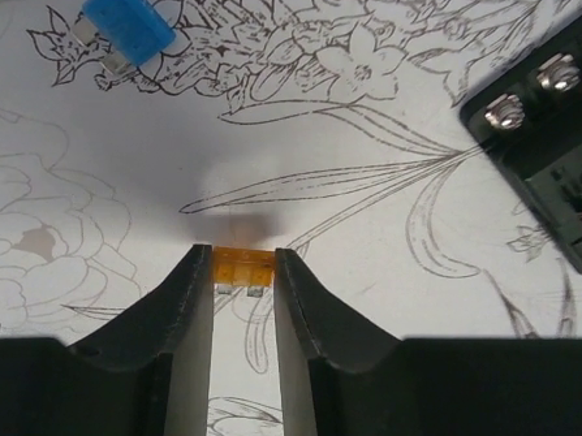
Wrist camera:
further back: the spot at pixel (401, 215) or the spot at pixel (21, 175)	spot at pixel (401, 215)
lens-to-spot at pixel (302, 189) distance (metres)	0.15
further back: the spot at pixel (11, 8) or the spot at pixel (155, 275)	spot at pixel (155, 275)
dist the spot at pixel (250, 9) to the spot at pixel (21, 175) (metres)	0.08
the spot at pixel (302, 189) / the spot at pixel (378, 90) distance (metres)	0.04
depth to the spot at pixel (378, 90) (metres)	0.14
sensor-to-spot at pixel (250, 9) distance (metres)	0.12
